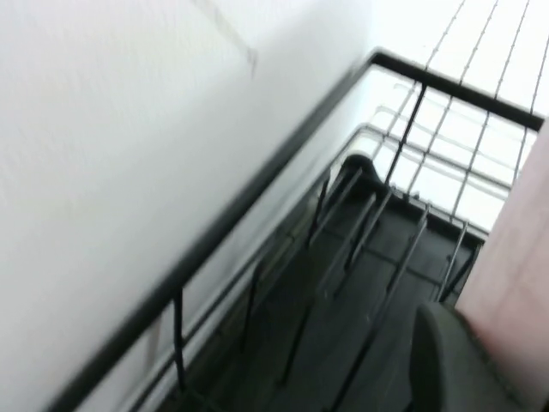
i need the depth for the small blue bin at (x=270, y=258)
not found
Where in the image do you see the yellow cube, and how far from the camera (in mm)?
yellow cube not found
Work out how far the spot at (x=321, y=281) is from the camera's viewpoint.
350 millimeters
